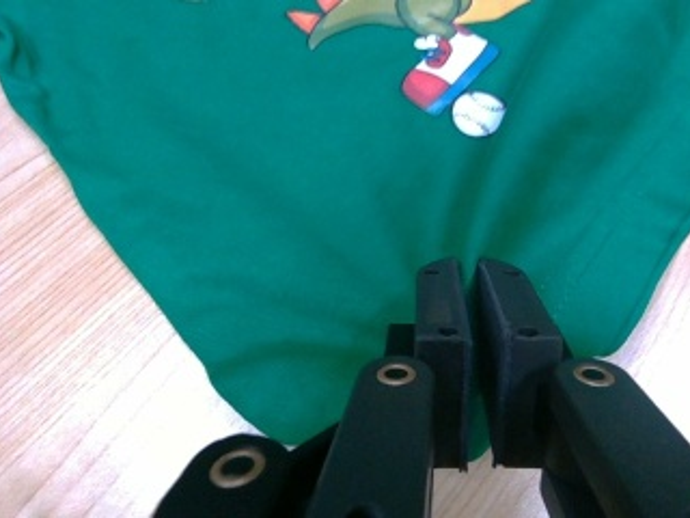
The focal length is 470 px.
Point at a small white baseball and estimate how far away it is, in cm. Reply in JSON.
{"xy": [477, 106], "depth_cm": 14.9}
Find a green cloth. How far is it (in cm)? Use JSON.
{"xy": [277, 188], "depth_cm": 13.8}
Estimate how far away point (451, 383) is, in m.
0.074
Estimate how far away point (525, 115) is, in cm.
14.1
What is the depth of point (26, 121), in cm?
16.4
